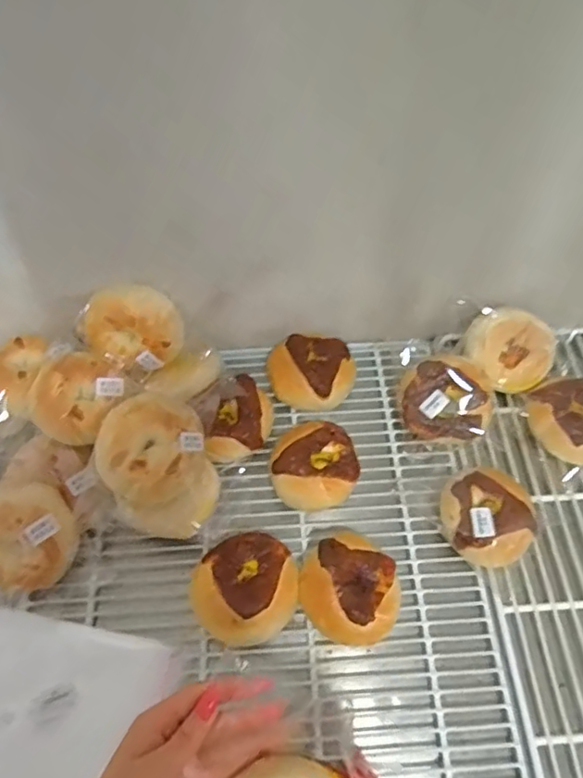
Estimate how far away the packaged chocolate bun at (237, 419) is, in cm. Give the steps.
Endpoints: (223, 376), (247, 457)
Physical size ≈ 10.2 cm
Size in pixels = √((247 - 223)² + (457 - 376)²) = 84 px
Focal length ≈ 590 px
Depth = focal length × physical size / size in pixels = 590 × 10.2 / 84 = 71.6 cm
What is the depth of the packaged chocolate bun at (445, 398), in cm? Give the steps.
Endpoints: (396, 396), (494, 396)
Physical size ≈ 12.0 cm
Size in pixels = 494 - 396 = 98 px
Depth = focal length × physical size / size in pixels = 590 × 12.0 / 98 = 72.2 cm
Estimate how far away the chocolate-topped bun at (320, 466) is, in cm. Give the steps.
Endpoints: (314, 421), (314, 511)
Physical size ≈ 10.6 cm
Size in pixels = 511 - 421 = 90 px
Depth = focal length × physical size / size in pixels = 590 × 10.6 / 90 = 69.5 cm
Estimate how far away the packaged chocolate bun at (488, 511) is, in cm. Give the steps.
Endpoints: (486, 467), (486, 569)
Physical size ≈ 11.4 cm
Size in pixels = 569 - 467 = 102 px
Depth = focal length × physical size / size in pixels = 590 × 11.4 / 102 = 65.9 cm
